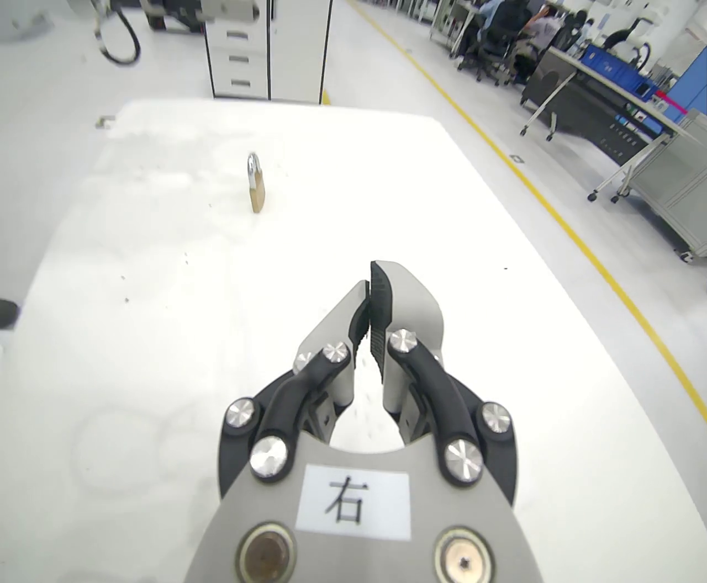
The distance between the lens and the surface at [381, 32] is 426.0 centimeters.
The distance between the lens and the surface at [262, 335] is 23.9 centimeters.
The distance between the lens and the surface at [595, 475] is 21.1 centimeters.
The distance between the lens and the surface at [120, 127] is 40.0 centimeters.
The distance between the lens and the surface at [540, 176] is 220.7 centimeters.
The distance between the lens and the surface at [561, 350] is 28.5 centimeters.
